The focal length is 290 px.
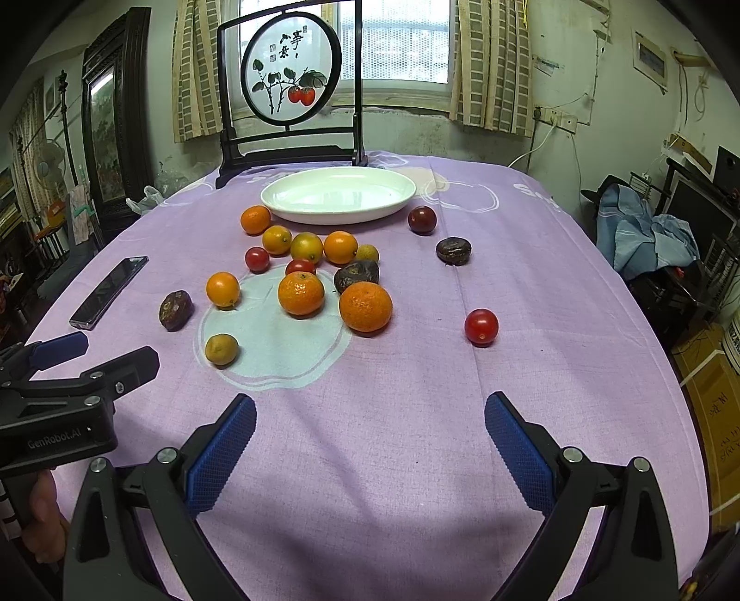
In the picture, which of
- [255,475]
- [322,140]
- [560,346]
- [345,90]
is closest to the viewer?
[255,475]

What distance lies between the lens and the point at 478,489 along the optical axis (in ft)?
0.476

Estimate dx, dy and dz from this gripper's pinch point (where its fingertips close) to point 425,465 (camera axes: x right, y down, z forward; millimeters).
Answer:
(33, 59, 31)

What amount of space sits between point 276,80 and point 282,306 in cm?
59.2

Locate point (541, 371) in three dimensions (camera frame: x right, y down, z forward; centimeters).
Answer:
(14.5, 4.8, 20.9)

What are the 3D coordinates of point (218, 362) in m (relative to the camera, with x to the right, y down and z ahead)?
(-0.124, 0.038, 0.205)

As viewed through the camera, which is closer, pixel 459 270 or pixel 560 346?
pixel 560 346

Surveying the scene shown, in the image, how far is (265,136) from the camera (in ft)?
1.821

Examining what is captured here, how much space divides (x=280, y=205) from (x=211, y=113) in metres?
1.070

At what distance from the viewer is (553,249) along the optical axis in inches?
13.83

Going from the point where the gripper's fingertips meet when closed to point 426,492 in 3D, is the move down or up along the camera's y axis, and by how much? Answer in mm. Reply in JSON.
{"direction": "down", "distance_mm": 71}

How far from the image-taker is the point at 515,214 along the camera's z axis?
16.68 inches

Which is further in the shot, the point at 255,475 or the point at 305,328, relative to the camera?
the point at 305,328

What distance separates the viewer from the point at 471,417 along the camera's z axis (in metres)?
0.184

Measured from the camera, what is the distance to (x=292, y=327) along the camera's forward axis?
0.816 feet

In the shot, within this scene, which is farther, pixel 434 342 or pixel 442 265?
pixel 442 265

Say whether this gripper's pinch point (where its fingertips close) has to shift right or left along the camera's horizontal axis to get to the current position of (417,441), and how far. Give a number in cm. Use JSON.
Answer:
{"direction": "right", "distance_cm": 2.9}

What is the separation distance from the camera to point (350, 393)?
7.91 inches

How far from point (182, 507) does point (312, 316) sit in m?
0.220

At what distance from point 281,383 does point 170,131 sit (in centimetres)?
173.5

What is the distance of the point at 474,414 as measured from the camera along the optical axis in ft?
0.608

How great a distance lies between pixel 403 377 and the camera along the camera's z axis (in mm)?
211

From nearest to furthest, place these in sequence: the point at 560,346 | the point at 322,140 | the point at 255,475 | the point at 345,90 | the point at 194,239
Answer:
the point at 255,475, the point at 560,346, the point at 194,239, the point at 345,90, the point at 322,140

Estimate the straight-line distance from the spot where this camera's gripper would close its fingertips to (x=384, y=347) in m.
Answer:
0.104

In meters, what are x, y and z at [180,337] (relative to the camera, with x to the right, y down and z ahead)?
(-0.191, 0.022, 0.237)

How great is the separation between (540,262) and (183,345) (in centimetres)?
42.8

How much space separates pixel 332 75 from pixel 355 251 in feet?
1.405
